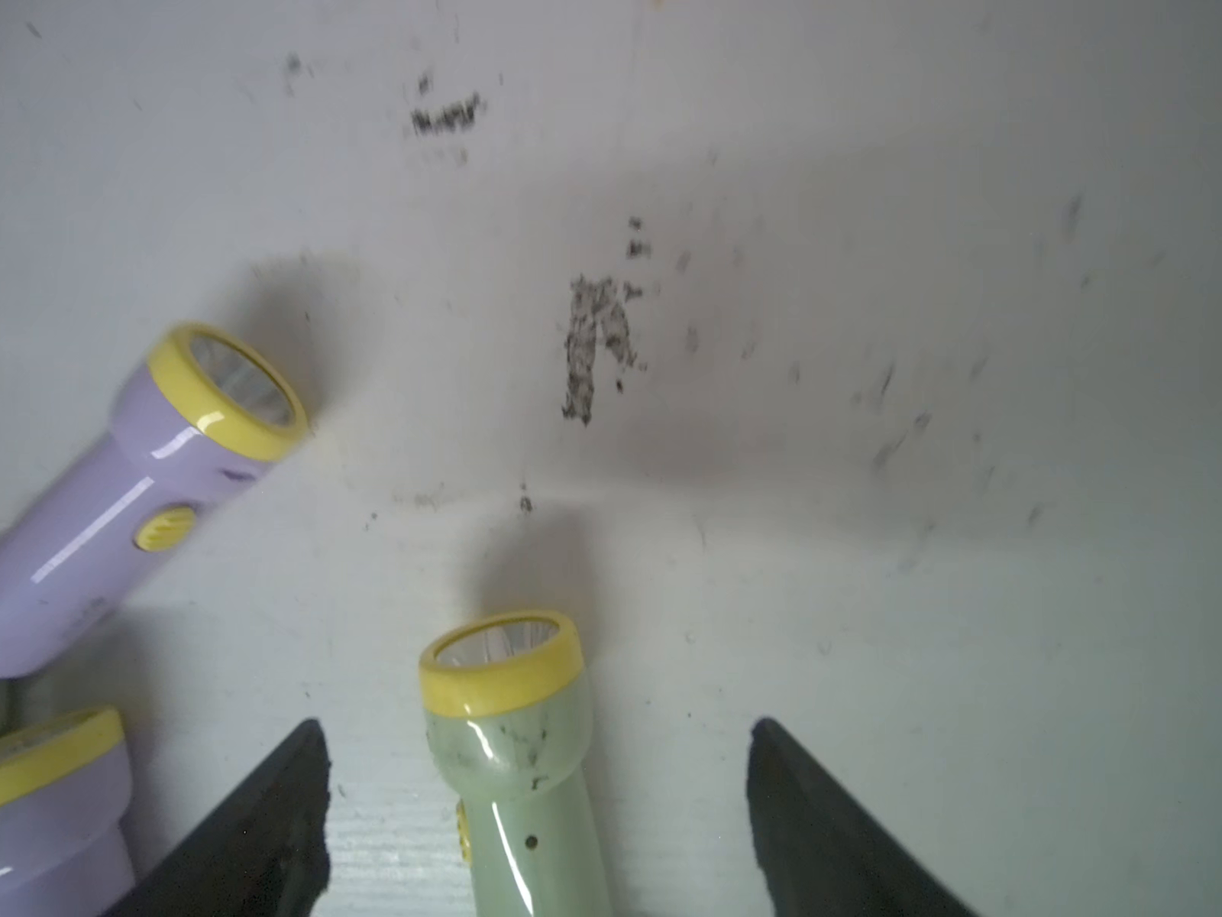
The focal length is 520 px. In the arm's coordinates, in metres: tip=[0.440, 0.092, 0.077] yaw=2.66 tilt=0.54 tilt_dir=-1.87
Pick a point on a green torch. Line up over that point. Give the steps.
Green torch: at (518, 769)
Spot straight below the gripper: (558, 671)
Offset right in the picture ≈ -0.011 m
Offset up in the picture ≈ -0.023 m
Picture right, in the arm's axes = (cos(yaw), sin(yaw)) = (cos(2.66), sin(2.66)) = (-0.886, 0.463)
Picture up, in the arm's axes = (-sin(yaw), cos(yaw)) = (-0.463, -0.886)
Move = offset right · picture right + offset up · picture up = -0.011 · (-0.886, 0.463) + (-0.023) · (-0.463, -0.886) = (0.020, 0.015) m
Target = tip + move = (0.440, 0.092) + (0.020, 0.015) = (0.460, 0.107) m
Distance to move = √(0.020² + 0.015²) = 0.025 m
Lined up already (within 0.02 m)? 0.025 ≥ 0.02, so no
